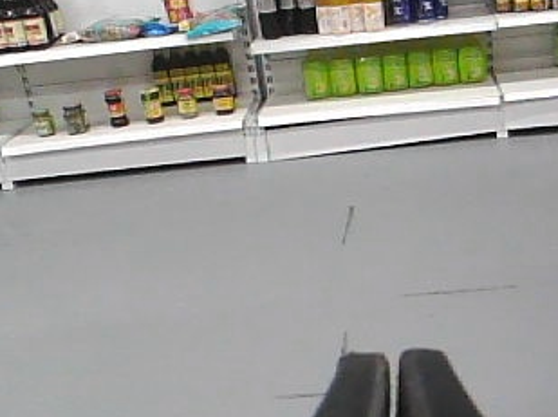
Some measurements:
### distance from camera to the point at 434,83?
3.31 metres

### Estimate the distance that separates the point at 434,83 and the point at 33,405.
1.92 metres

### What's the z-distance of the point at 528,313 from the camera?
2.02 metres

